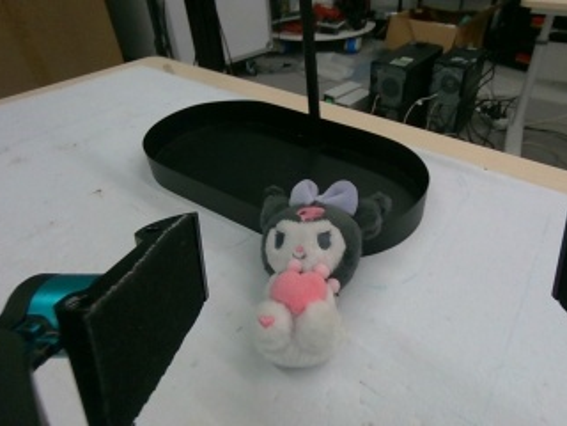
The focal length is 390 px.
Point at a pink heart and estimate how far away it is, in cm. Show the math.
Pixel: (298, 288)
Edge pixels: (278, 301), (320, 275)
Apparent size = √((320 - 278)² + (301 - 275)²) = 49 px
Actual size ≈ 2.7 cm
Depth = focal length × actual size / apparent size = 390 × 2.7 / 49 = 21.5 cm
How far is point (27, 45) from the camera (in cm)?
158.2
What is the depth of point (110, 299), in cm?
6.1
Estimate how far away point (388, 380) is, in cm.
22.1
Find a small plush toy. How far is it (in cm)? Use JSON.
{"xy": [318, 226], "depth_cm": 23.3}
